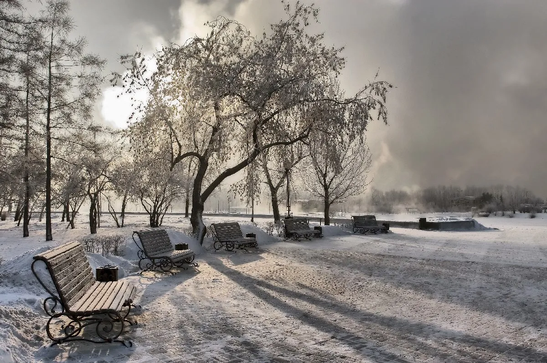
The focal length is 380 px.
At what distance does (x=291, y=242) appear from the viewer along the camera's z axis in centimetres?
1811

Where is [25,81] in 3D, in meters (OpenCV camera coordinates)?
(-9.83, -3.97, 15.12)

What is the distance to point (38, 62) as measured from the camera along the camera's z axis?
15570 mm

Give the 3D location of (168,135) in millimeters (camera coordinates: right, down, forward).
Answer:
(-4408, -1930, 16047)

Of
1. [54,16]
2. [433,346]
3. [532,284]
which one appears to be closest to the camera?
[433,346]

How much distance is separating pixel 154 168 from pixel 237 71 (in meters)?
5.90

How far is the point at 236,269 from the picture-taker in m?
10.4

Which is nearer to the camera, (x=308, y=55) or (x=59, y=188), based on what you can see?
(x=308, y=55)

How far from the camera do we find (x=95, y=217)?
23.9 m

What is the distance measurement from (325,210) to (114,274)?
69.4ft

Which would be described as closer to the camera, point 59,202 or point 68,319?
point 68,319

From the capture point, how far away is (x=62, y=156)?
20.1m

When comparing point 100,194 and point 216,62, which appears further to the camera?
point 100,194

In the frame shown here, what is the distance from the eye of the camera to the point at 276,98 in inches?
523

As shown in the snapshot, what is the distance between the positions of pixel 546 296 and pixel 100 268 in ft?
28.4

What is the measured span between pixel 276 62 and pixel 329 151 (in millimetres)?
3535

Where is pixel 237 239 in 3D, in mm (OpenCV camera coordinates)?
(-1365, 2199, 14523)

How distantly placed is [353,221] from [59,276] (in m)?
21.3

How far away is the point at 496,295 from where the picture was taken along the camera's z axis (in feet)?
24.5

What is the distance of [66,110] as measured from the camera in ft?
60.7

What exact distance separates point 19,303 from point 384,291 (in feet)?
21.1

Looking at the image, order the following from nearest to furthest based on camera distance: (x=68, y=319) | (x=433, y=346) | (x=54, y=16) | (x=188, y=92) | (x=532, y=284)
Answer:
(x=433, y=346) < (x=68, y=319) < (x=532, y=284) < (x=188, y=92) < (x=54, y=16)

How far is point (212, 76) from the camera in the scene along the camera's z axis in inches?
527
